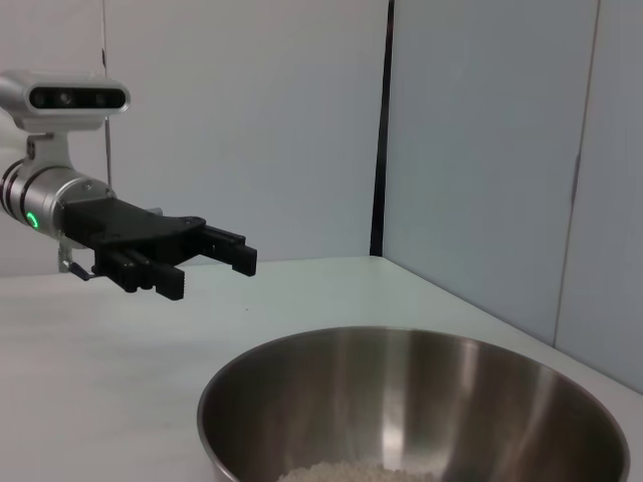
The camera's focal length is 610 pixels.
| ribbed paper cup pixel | not visible |
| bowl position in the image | (x=412, y=403) |
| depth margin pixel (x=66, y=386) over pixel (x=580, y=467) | 7.6 inches |
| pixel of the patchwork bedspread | not in frame |
